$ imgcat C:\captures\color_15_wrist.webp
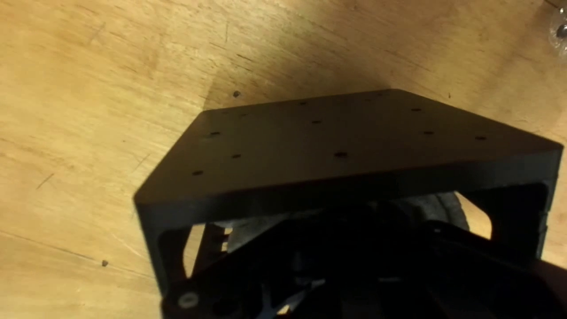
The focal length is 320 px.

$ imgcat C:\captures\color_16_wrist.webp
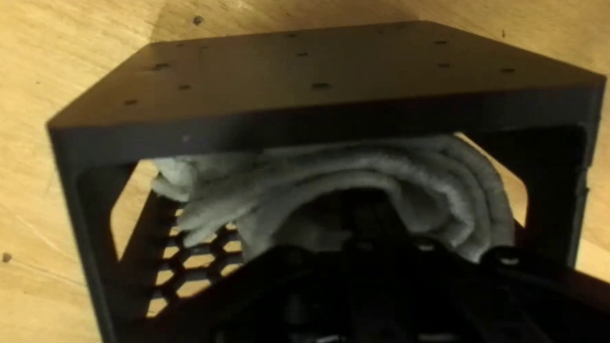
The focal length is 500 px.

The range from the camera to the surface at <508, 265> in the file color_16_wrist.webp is 122 mm.
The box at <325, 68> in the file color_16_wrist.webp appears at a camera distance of 154 mm.
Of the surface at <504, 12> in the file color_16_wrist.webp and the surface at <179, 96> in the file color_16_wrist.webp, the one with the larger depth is the surface at <504, 12> in the file color_16_wrist.webp.
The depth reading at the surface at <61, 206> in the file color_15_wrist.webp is 237 mm.
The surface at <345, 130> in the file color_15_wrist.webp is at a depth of 144 mm.
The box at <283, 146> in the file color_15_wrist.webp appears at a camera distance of 132 mm.
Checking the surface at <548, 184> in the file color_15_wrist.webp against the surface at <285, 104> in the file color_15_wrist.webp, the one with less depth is the surface at <548, 184> in the file color_15_wrist.webp.
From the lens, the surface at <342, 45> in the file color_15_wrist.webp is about 213 mm away.
